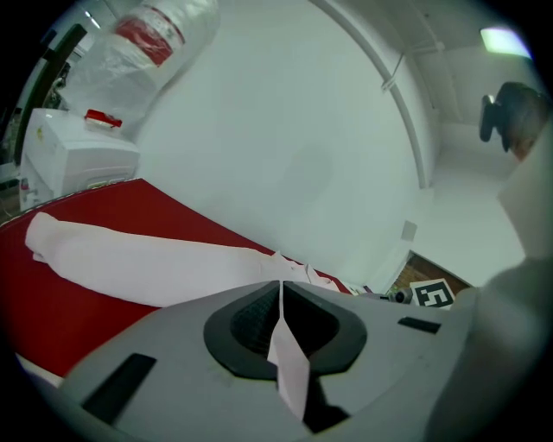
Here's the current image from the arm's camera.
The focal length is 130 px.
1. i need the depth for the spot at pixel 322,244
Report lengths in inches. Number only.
27.1
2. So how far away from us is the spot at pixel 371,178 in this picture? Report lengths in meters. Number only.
0.678
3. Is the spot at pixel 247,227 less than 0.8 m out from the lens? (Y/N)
Y
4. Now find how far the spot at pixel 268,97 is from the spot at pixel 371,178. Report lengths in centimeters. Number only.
70.3
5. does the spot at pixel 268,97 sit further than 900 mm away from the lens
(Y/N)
N
